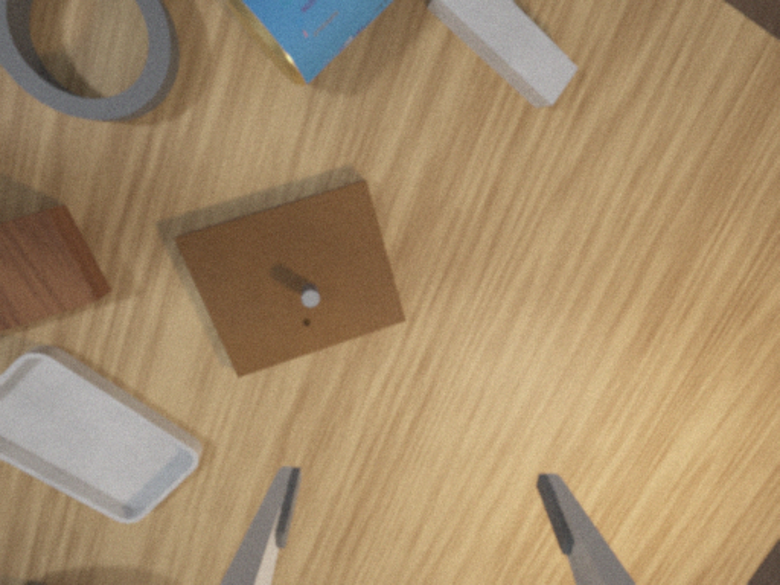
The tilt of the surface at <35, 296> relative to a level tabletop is 0°.
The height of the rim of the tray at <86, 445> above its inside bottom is 0.4 in.
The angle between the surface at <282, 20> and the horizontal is 6°.
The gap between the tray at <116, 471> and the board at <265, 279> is 2.9 in.
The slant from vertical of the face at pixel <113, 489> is 89°.
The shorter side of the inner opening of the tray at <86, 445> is 3.4 in.
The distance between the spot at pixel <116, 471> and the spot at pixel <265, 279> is 8.6 in.
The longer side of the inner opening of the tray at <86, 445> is 6.0 in.
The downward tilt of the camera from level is 69°.
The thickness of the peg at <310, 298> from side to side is 0.5 in.
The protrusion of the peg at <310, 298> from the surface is 0.8 in.
